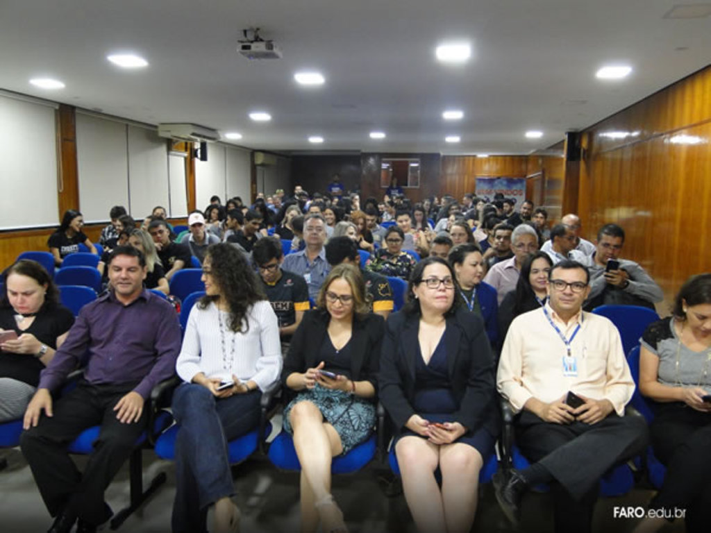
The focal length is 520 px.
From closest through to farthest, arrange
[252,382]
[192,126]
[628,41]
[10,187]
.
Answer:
[252,382] < [628,41] < [10,187] < [192,126]

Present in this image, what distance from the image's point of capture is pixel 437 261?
9.00 ft

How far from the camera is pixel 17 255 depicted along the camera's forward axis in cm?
828

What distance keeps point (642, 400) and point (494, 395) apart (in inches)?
32.7

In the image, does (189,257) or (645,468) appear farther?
(189,257)

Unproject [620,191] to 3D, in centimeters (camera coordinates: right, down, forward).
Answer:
(449, -128, 891)

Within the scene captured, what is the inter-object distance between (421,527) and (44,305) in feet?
7.80

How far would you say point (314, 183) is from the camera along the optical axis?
2212 cm

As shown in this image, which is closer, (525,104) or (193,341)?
(193,341)

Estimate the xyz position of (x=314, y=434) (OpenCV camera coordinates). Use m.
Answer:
(-0.19, 0.77, 2.41)

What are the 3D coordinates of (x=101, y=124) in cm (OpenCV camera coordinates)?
(-497, -277, 1025)

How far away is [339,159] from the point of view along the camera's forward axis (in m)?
21.8

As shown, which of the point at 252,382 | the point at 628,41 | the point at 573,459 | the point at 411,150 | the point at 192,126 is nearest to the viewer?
the point at 573,459

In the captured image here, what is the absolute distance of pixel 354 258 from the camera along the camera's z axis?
3.85 m

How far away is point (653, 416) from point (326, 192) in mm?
19696

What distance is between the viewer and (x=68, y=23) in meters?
4.79

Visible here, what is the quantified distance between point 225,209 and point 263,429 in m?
7.02

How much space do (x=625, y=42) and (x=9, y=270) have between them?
5.50 meters

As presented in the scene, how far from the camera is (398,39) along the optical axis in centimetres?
509

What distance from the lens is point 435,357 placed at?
8.62 feet

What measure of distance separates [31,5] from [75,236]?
130 inches

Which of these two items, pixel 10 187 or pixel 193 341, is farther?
pixel 10 187

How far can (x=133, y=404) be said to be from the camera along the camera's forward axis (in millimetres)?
2578
